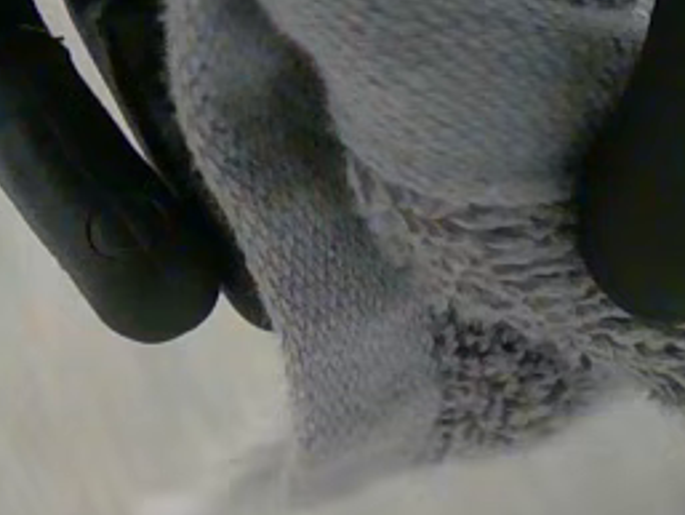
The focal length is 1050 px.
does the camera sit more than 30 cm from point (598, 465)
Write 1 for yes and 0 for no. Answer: 1
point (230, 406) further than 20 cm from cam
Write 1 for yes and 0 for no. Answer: 1
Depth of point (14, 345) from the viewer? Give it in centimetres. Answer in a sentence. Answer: In this image, the depth of point (14, 345) is roughly 55.1 cm.
